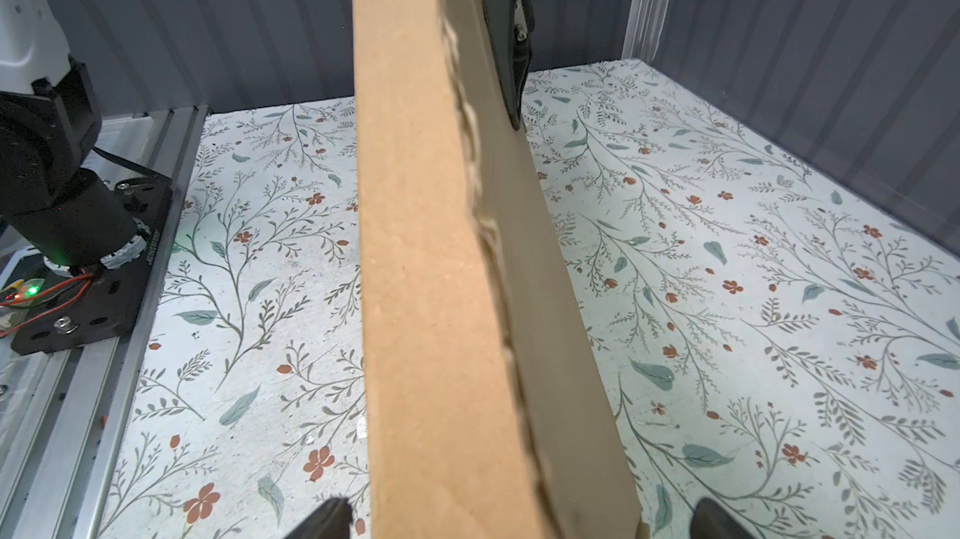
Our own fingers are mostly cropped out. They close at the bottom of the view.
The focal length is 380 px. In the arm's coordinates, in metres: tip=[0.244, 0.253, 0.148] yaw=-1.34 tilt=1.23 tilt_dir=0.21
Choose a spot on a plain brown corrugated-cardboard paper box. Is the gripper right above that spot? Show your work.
Plain brown corrugated-cardboard paper box: pixel (456, 452)
Spot straight below the gripper: (516, 518)
Gap right in the image ≈ -0.013 m
Gap up in the image ≈ 0.004 m
Image right, in the arm's axes = (cos(yaw), sin(yaw)) = (cos(-1.34), sin(-1.34)) = (0.229, -0.973)
Image up, in the arm's axes = (-sin(yaw), cos(yaw)) = (0.973, 0.229)
Move = gap right × image right + gap up × image up = -0.013 × (0.229, -0.973) + 0.004 × (0.973, 0.229) = (0.001, 0.014) m
Goal = tip + move = (0.244, 0.253) + (0.001, 0.014) = (0.245, 0.267) m
Length of the move = √(0.001² + 0.014²) = 0.014 m
Lined up (within 0.02 m)? 0.014 < 0.02, so yes
